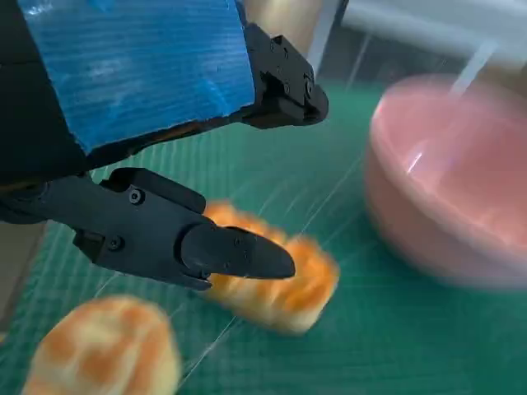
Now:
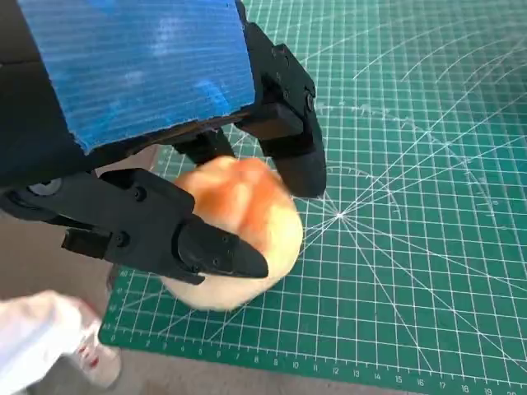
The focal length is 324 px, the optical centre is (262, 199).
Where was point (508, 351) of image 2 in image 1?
out of view
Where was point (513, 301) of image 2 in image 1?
out of view
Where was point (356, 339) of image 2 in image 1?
out of view
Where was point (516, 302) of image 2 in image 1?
out of view
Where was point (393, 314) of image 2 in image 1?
out of view
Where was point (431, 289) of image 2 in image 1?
out of view
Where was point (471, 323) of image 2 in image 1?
out of view
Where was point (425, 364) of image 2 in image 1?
out of view
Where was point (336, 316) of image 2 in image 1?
out of view
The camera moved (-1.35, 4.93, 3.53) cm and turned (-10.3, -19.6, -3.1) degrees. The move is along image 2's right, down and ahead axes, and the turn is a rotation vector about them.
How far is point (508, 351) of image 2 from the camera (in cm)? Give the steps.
Same point in image 1: out of view, so can't triangulate
Depth ≈ 15.1 cm
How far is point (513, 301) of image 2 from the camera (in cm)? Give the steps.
Same point in image 1: out of view, so can't triangulate
Depth ≈ 16.1 cm
